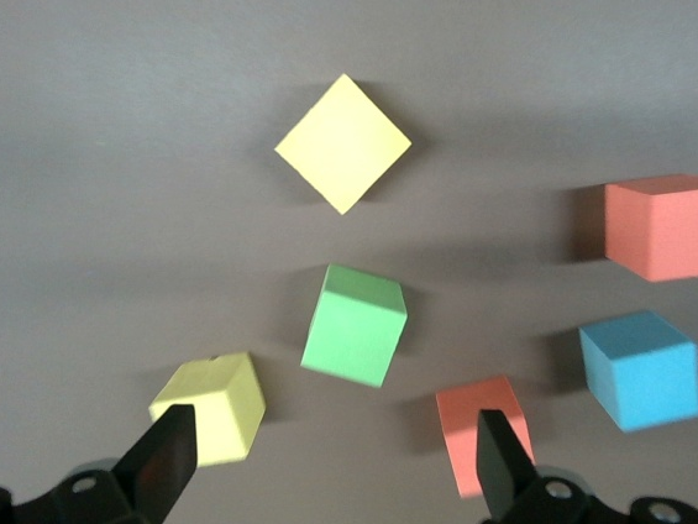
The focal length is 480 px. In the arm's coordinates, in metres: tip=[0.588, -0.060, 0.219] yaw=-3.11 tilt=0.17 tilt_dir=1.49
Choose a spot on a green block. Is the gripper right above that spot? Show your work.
Green block: pixel (358, 320)
Going straight down, the gripper lands at: (359, 259)
Gap right in the image ≈ 0.001 m
Gap up in the image ≈ -0.028 m
Image right, in the arm's axes = (cos(yaw), sin(yaw)) = (cos(-3.11), sin(-3.11)) = (-1.000, -0.032)
Image up, in the arm's axes = (-sin(yaw), cos(yaw)) = (0.032, -1.000)
Move = gap right × image right + gap up × image up = 0.001 × (-1.000, -0.032) + (-0.028) × (0.032, -1.000) = (-0.002, 0.028) m
Target = tip + move = (0.588, -0.060) + (-0.002, 0.028) = (0.586, -0.032) m
Distance to move = √((-0.002)² + 0.028²) = 0.028 m
Lined up (within 0.02 m)? 0.028 ≥ 0.02, so no
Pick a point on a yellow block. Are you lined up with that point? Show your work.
Yellow block: pixel (345, 142)
Going straight down, the gripper lands at: (359, 259)
Gap right in the image ≈ -0.004 m
Gap up in the image ≈ 0.093 m
Image right, in the arm's axes = (cos(yaw), sin(yaw)) = (cos(-3.11), sin(-3.11)) = (-1.000, -0.032)
Image up, in the arm's axes = (-sin(yaw), cos(yaw)) = (0.032, -1.000)
Move = gap right × image right + gap up × image up = -0.004 × (-1.000, -0.032) + 0.093 × (0.032, -1.000) = (0.007, -0.093) m
Target = tip + move = (0.588, -0.060) + (0.007, -0.093) = (0.595, -0.153) m
Distance to move = √(0.007² + (-0.093)²) = 0.093 m
Lined up (within 0.02 m)? 0.093 ≥ 0.02, so no
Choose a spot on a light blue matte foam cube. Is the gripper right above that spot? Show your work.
Light blue matte foam cube: pixel (641, 361)
Going straight down, the gripper lands at: (359, 259)
Gap right in the image ≈ 0.203 m
Gap up in the image ≈ -0.064 m
Image right, in the arm's axes = (cos(yaw), sin(yaw)) = (cos(-3.11), sin(-3.11)) = (-1.000, -0.032)
Image up, in the arm's axes = (-sin(yaw), cos(yaw)) = (0.032, -1.000)
Move = gap right × image right + gap up × image up = 0.203 × (-1.000, -0.032) + (-0.064) × (0.032, -1.000) = (-0.205, 0.058) m
Target = tip + move = (0.588, -0.060) + (-0.205, 0.058) = (0.383, -0.002) m
Distance to move = √((-0.205)² + 0.058²) = 0.213 m
Lined up (within 0.02 m)? 0.213 ≥ 0.02, so no
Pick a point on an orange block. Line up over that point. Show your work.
Orange block: pixel (460, 404)
Going straight down, the gripper lands at: (359, 259)
Gap right in the image ≈ 0.080 m
Gap up in the image ≈ -0.120 m
Image right, in the arm's axes = (cos(yaw), sin(yaw)) = (cos(-3.11), sin(-3.11)) = (-1.000, -0.032)
Image up, in the arm's axes = (-sin(yaw), cos(yaw)) = (0.032, -1.000)
Move = gap right × image right + gap up × image up = 0.080 × (-1.000, -0.032) + (-0.120) × (0.032, -1.000) = (-0.084, 0.117) m
Target = tip + move = (0.588, -0.060) + (-0.084, 0.117) = (0.504, 0.057) m
Distance to move = √((-0.084)² + 0.117²) = 0.144 m
Lined up to begin with (within 0.02 m)? 0.144 ≥ 0.02, so no
